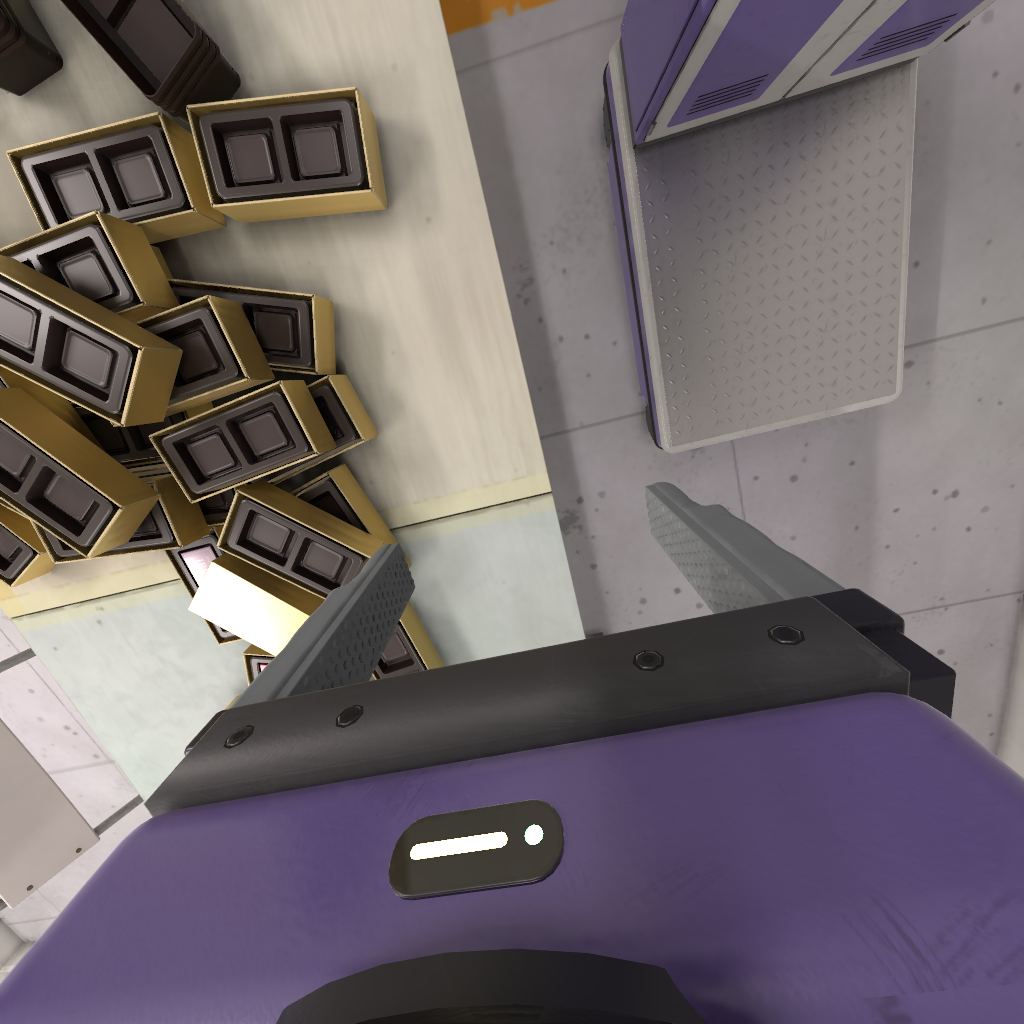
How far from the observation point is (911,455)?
1.116m

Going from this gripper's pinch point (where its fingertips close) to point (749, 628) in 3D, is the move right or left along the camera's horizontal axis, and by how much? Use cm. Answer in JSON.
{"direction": "right", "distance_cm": 3.2}

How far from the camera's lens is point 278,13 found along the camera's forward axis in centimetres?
28.8

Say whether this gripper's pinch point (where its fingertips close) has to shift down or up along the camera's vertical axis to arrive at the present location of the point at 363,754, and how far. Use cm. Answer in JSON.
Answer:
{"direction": "down", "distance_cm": 2.4}

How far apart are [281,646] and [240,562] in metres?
0.085

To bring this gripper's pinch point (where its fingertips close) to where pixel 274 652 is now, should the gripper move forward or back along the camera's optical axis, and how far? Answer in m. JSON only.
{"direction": "forward", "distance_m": 0.197}

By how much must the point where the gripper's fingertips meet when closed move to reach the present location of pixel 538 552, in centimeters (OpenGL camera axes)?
(2.1, -2.9, -23.2)

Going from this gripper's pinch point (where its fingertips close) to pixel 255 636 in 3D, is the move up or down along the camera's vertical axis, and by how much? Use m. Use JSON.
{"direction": "down", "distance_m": 0.102}

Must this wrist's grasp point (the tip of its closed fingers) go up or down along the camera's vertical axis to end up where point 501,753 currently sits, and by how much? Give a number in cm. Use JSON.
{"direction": "down", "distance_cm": 2.2}

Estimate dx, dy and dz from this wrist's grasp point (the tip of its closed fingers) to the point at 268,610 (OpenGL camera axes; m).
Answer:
(-0.223, -0.076, -0.182)

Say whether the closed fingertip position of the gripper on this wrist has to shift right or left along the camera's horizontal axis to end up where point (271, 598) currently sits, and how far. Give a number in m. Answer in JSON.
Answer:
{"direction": "left", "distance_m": 0.218}

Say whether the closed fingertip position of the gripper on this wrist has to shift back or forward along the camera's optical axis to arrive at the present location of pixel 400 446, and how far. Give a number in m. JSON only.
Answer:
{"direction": "forward", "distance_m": 0.200}

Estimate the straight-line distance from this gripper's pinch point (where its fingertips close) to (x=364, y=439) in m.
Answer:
0.225

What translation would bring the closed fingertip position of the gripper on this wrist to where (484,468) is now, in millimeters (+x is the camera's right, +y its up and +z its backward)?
(-32, 53, -205)

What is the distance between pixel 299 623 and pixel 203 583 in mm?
88

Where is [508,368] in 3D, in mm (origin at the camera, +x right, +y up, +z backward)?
(-3, 126, -361)

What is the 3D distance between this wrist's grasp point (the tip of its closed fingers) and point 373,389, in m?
0.256

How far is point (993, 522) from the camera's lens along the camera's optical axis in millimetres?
1172

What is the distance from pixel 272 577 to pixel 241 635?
0.060 m

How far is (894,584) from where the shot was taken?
1.242 metres
